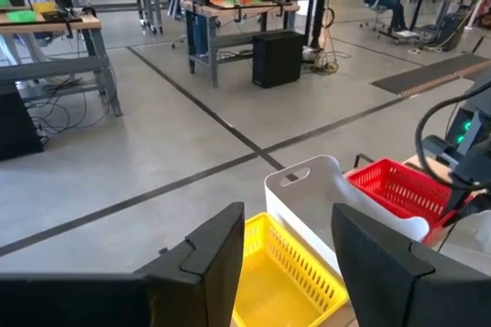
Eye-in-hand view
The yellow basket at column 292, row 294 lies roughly 11.6 inches from the fingertips.
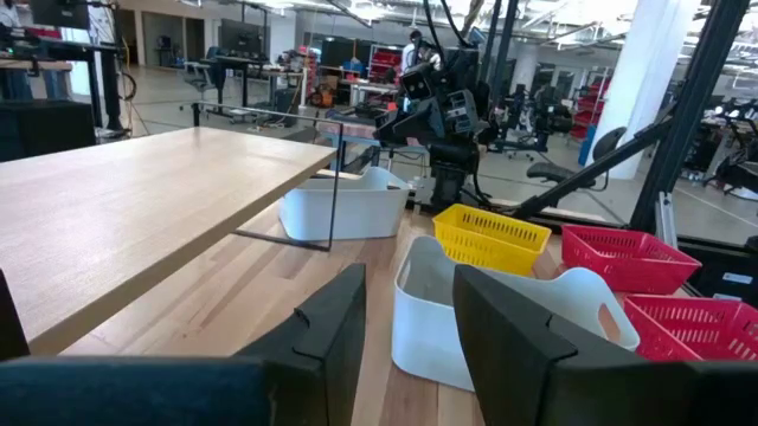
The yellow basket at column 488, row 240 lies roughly 17.2 inches from the fingertips.
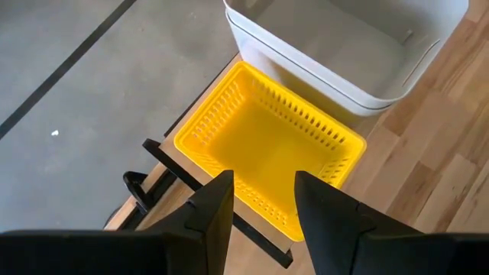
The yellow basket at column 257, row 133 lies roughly 7.7 inches from the fingertips.
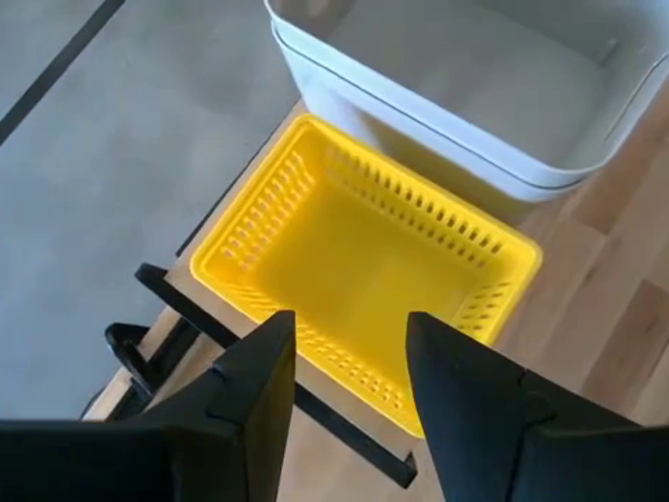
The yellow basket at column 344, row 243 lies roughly 7.7 inches from the fingertips.
